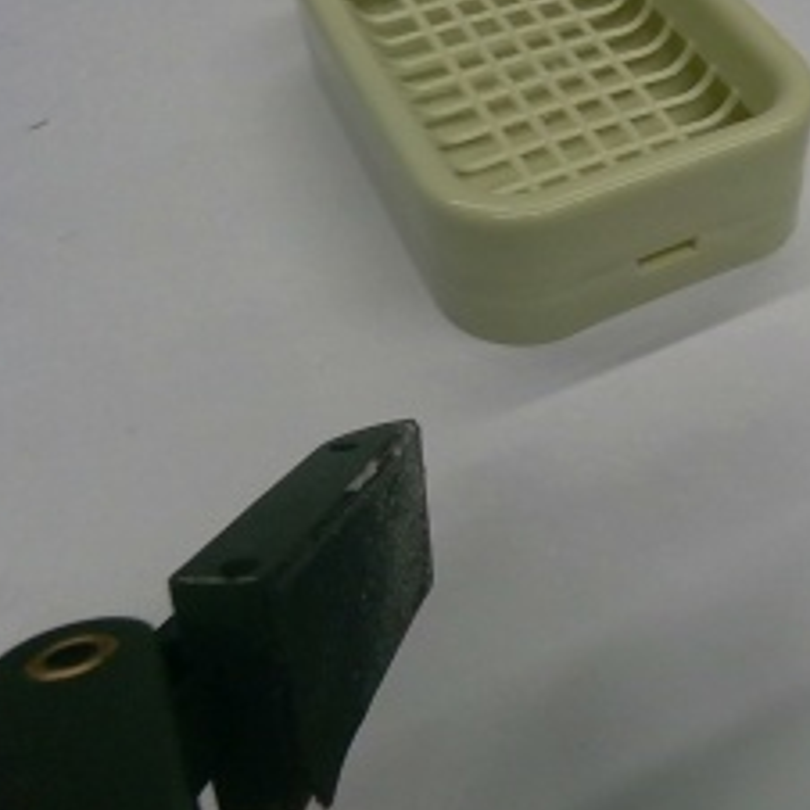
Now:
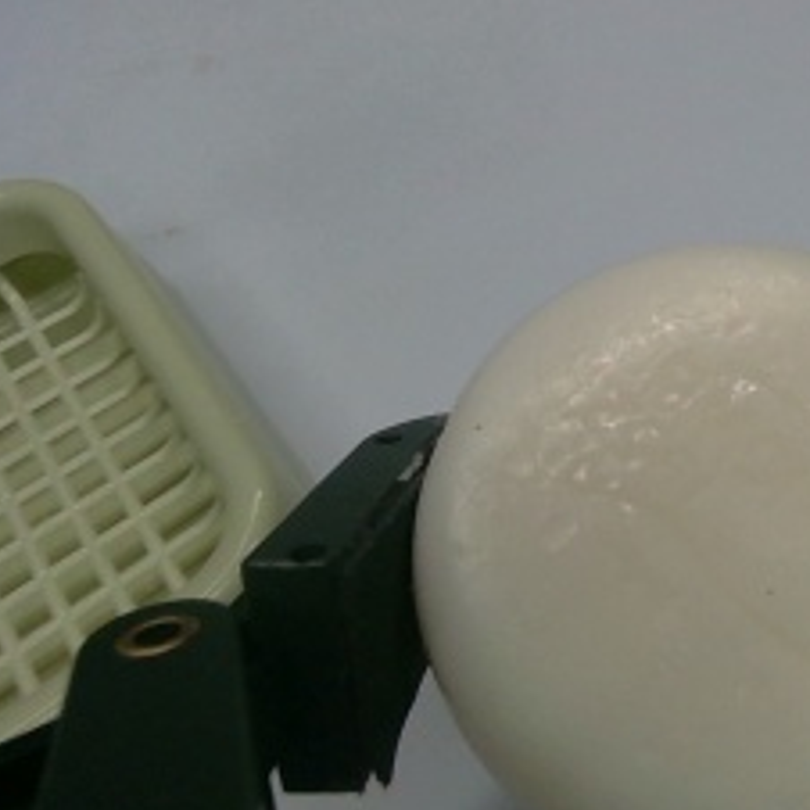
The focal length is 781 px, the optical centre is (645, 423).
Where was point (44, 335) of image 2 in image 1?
out of view
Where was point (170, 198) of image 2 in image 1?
out of view
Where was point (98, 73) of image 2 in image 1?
out of view
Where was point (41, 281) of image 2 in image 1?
out of view
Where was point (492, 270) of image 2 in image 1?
out of view
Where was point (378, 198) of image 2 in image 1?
out of view
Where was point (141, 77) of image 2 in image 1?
out of view
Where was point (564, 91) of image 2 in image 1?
out of view
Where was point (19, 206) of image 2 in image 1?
out of view
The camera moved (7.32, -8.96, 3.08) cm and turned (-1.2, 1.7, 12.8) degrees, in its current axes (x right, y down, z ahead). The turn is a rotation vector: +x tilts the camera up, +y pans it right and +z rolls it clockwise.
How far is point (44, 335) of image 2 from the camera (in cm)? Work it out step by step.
In image 1: out of view, so can't triangulate
Depth ≈ 16.3 cm
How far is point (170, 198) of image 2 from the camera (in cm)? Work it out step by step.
In image 1: out of view, so can't triangulate
Depth ≈ 20.6 cm
